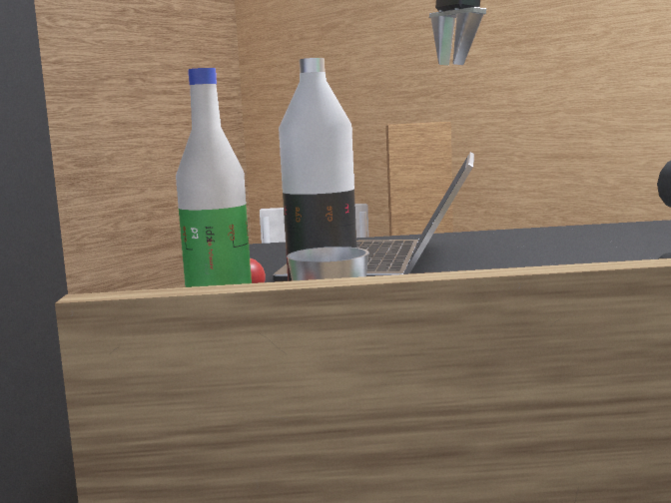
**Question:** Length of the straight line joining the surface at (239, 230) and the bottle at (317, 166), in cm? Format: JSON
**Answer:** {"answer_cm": 11.9}

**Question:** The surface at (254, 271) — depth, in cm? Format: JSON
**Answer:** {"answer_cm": 100.6}

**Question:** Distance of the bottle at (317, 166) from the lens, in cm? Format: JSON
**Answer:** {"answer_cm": 85.4}

